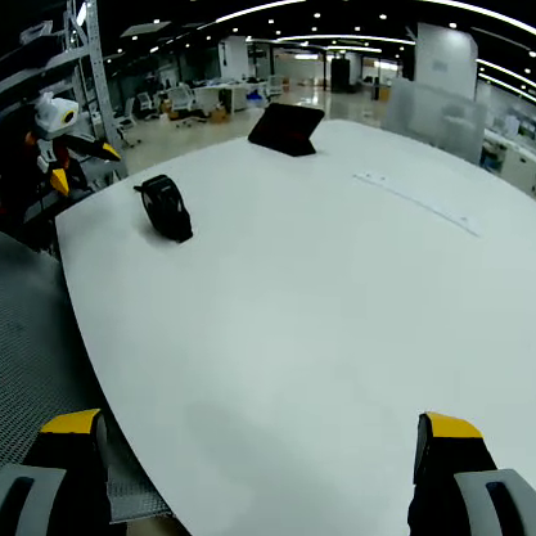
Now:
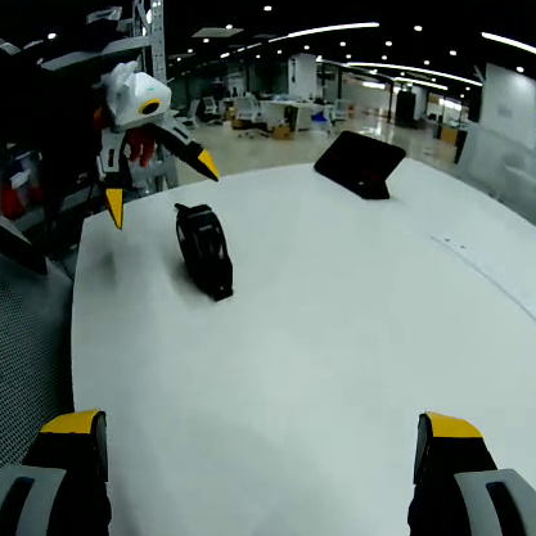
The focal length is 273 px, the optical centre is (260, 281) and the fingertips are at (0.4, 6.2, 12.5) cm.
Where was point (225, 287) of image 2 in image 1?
[186, 232]
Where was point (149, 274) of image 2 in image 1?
[124, 237]
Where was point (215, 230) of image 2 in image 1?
[173, 189]
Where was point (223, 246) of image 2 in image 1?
[180, 201]
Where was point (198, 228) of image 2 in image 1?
[160, 189]
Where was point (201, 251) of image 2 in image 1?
[164, 205]
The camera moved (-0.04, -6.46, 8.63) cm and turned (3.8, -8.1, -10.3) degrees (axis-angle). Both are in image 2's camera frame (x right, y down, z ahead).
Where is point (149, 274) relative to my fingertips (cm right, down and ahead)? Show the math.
In image 1: (124, 237)
Lens distortion: too large to triangulate
Estimated depth ≈ 33.3 cm
Right of the camera ≈ -14.4 cm
Down from the camera ≈ -1.0 cm
From the fingertips = (right, down, depth) - fingertips = (-14.4, -1.0, 33.3) - (0.4, 6.2, 12.5) = (-14.8, -7.2, 20.8) cm
Between the fingers? no
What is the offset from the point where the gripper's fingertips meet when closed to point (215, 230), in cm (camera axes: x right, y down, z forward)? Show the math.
In image 1: (173, 189)
Lens distortion: too large to triangulate
Estimated depth ≈ 29.8 cm
Right of the camera ≈ -5.1 cm
Down from the camera ≈ -5.7 cm
From the fingertips = (right, down, depth) - fingertips = (-5.1, -5.7, 29.8) - (0.4, 6.2, 12.5) = (-5.5, -11.9, 17.3) cm
Between the fingers? no
